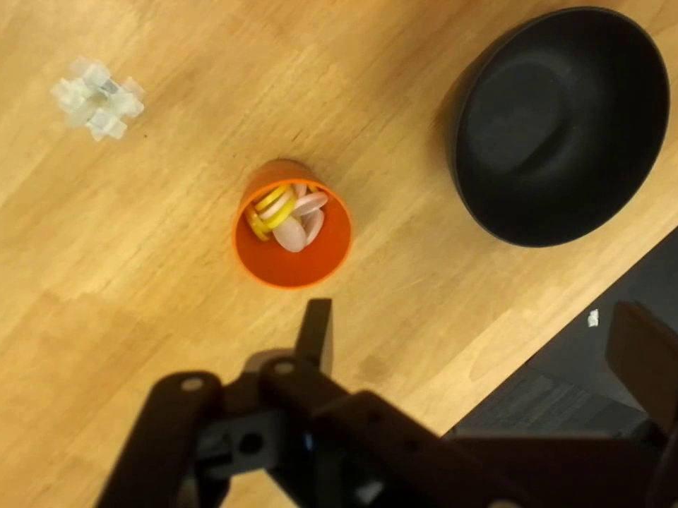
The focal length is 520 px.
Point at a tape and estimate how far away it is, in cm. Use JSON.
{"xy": [97, 99], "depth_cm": 34.6}
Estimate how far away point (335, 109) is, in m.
0.39
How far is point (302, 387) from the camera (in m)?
0.11
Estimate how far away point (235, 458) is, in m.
0.11
